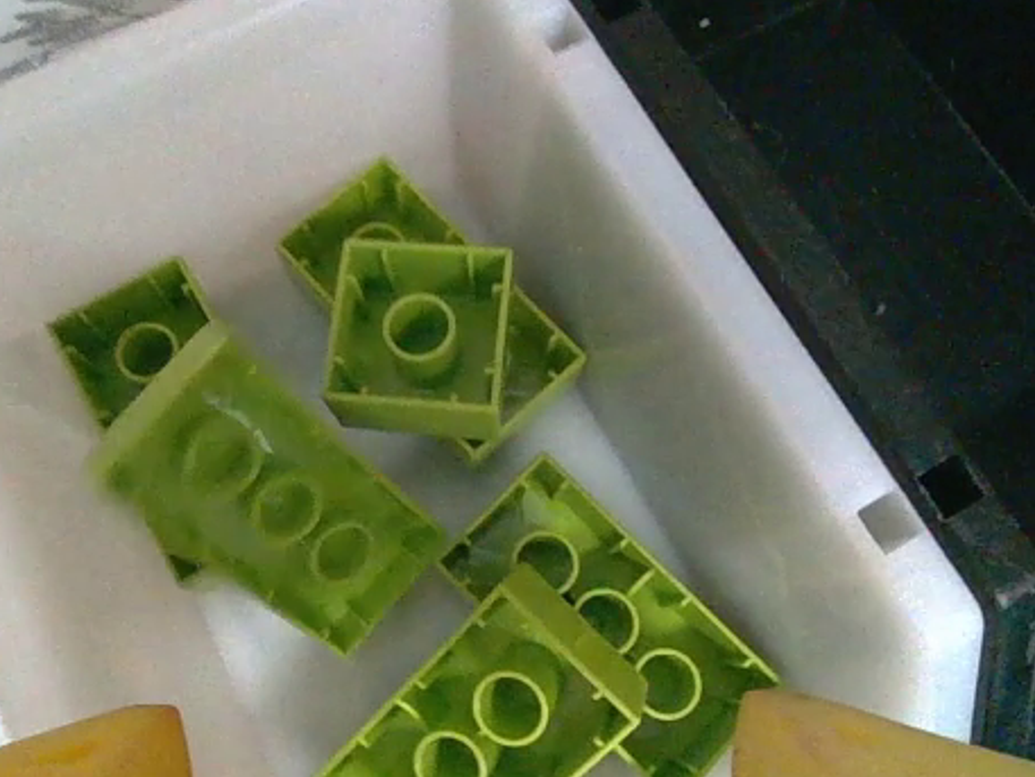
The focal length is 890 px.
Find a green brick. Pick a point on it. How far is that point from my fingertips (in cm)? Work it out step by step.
Where the fingertips would meet: pixel (461, 743), depth ≈ 9.4 cm
Green brick: pixel (247, 488), depth ≈ 15.9 cm
Forward = object depth − fingertip depth = 15.9 − 9.4 = 6.5 cm
Right of the fingertips ≈ -3.7 cm
Down from the fingertips ≈ -2.2 cm
Straight-line distance = √(forward² + right² + down²) = √(6.5² + (-3.7)² + (-2.2)²) = 7.8 cm
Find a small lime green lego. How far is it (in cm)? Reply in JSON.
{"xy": [524, 701], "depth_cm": 15.2}
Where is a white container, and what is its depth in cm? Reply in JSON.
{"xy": [415, 39], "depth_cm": 16.2}
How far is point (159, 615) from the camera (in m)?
0.164
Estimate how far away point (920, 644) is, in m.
0.118
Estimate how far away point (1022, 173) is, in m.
0.214
